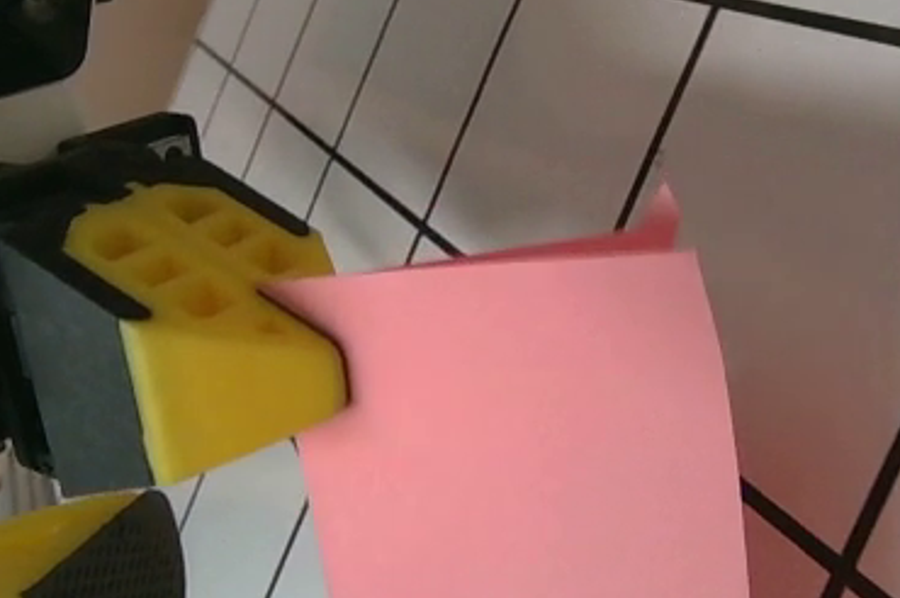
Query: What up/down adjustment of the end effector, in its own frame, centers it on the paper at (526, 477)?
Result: 1.8 in down.
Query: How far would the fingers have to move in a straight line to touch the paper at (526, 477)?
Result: 2.9 in.
